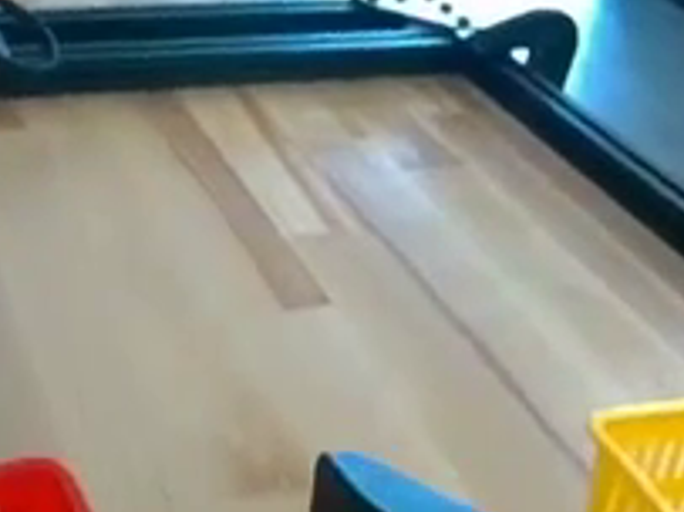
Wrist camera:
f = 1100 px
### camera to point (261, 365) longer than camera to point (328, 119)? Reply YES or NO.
NO

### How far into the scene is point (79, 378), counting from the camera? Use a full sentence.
Seen from the camera, point (79, 378) lies at a depth of 15.7 in.

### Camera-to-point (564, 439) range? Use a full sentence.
From the lens, point (564, 439) is about 16.9 in away.

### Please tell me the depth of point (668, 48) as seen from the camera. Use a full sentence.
From where the picture was taken, point (668, 48) is about 127.5 in away.

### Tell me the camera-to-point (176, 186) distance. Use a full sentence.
Seen from the camera, point (176, 186) lies at a depth of 20.8 in.

